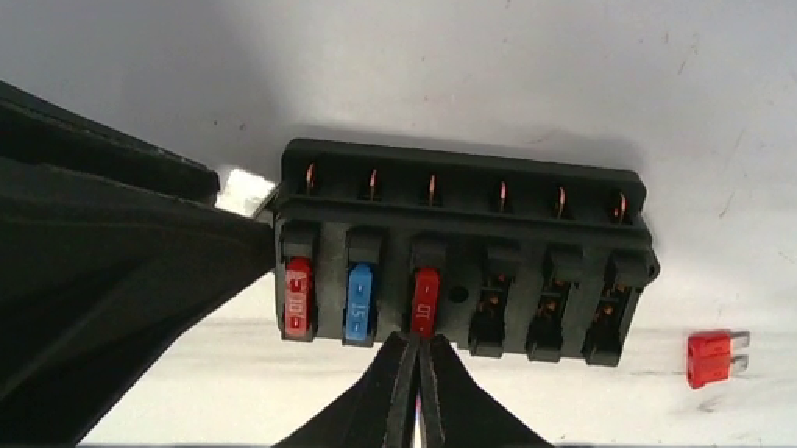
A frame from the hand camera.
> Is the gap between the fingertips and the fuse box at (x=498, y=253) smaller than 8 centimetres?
yes
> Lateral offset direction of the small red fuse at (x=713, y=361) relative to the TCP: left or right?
right
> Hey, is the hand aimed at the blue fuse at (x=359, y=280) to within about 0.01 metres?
no
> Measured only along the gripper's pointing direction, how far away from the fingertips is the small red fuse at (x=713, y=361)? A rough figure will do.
2 centimetres
